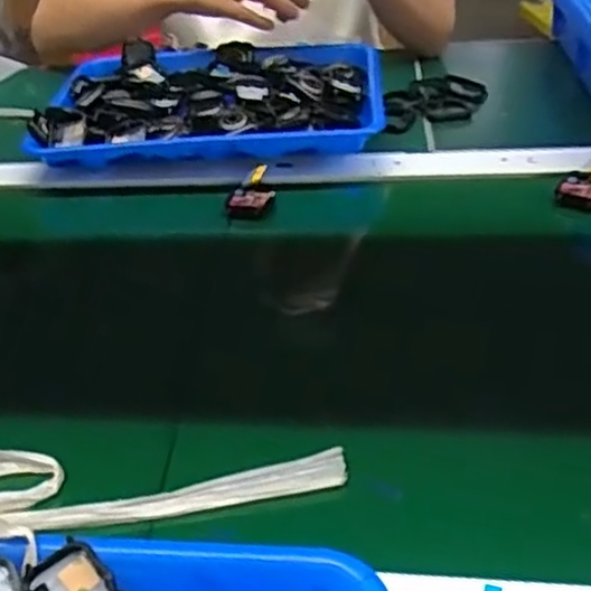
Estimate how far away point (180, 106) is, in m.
0.783
